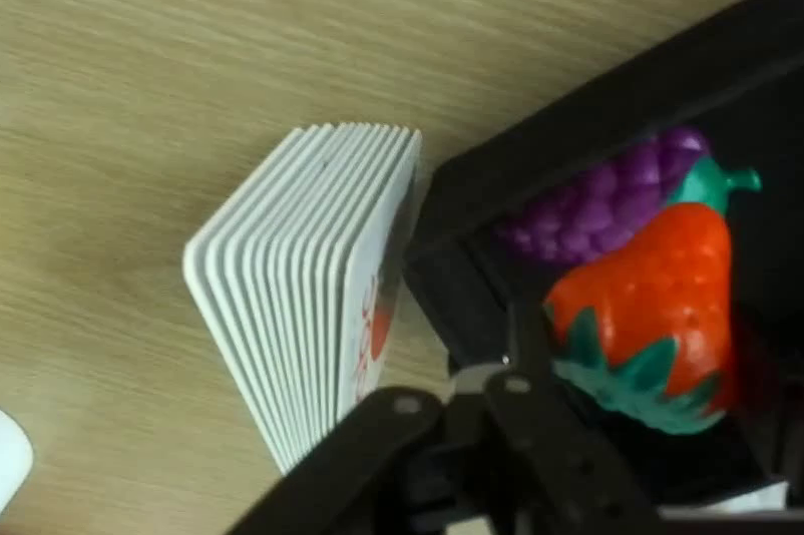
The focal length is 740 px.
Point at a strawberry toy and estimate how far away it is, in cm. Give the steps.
Pixel: (656, 298)
Edge pixels: (551, 317), (729, 310)
Apparent size = sqrt((729 - 551)**2 + (317 - 310)**2) = 178 px
Physical size ~ 3.6 cm
Depth = focal length * physical size / apparent size = 740 * 3.6 / 178 = 15.0 cm
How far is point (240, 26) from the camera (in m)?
0.256
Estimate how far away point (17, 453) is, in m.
0.368
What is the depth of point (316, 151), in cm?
25.4
